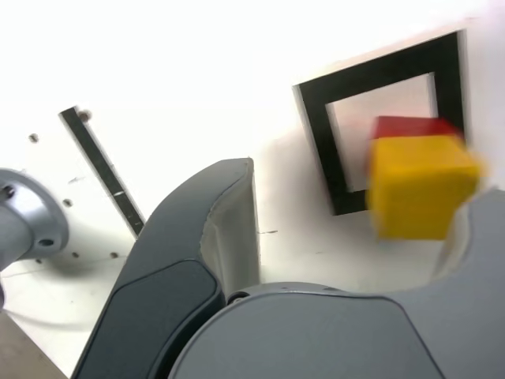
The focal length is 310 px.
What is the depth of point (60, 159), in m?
0.276
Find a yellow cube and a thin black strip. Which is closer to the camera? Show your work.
Yellow cube: pixel (423, 177), depth ≈ 13.0 cm
Thin black strip: pixel (90, 146), depth ≈ 26.2 cm
Depths: 13.0 < 26.2
Closer to the camera: yellow cube
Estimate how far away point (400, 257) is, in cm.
25.1
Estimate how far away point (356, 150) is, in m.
0.217
